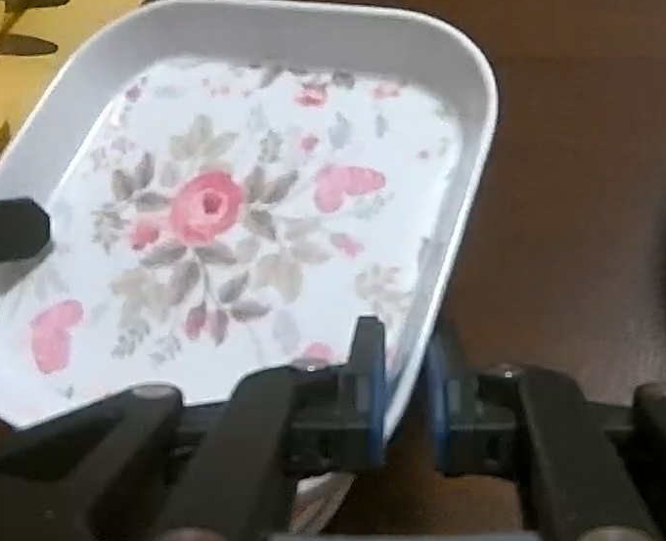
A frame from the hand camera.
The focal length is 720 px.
**Question:** How much more depth does the spot at <2, 288> have than the spot at <550, 393>?
**Answer:** 3.7 inches

**Question:** Judging by depth only, is the spot at <72, 440> nearer to the viewer than the spot at <79, 111>?
**Answer:** Yep

**Question:** What's the z-distance of the spot at <293, 279> from the camera?
**Answer:** 6.6 inches

**Question:** Do you think the spot at <69, 429> or the spot at <237, 153> is closer to the camera?
**Answer:** The spot at <69, 429>

